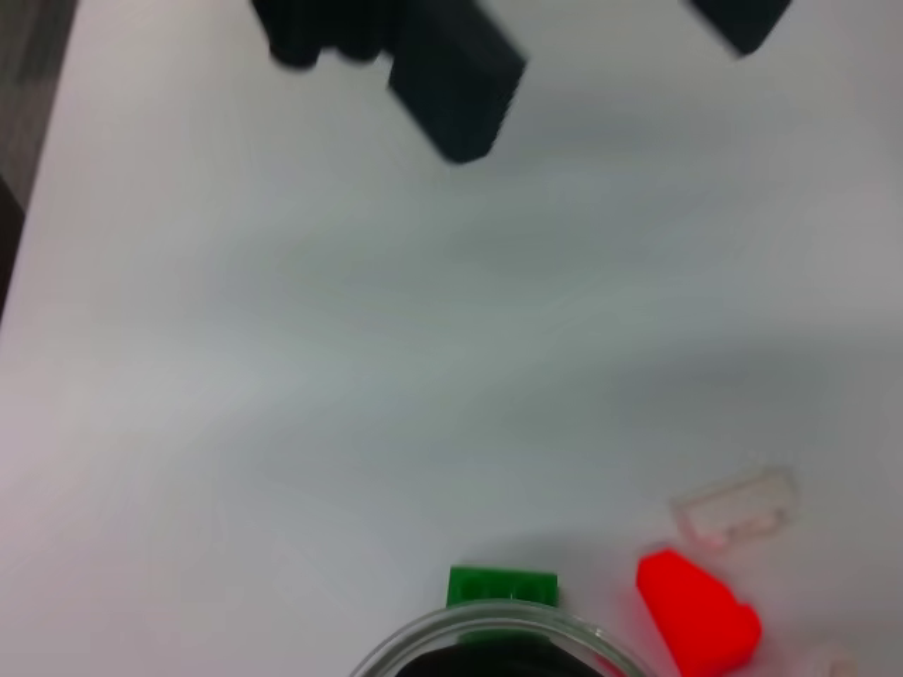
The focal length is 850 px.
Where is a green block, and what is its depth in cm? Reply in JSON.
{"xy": [501, 584], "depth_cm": 24.3}
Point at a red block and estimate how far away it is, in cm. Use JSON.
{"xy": [699, 621], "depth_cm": 22.9}
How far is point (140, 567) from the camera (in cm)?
26.8
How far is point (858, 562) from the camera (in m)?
0.246
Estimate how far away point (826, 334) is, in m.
0.295
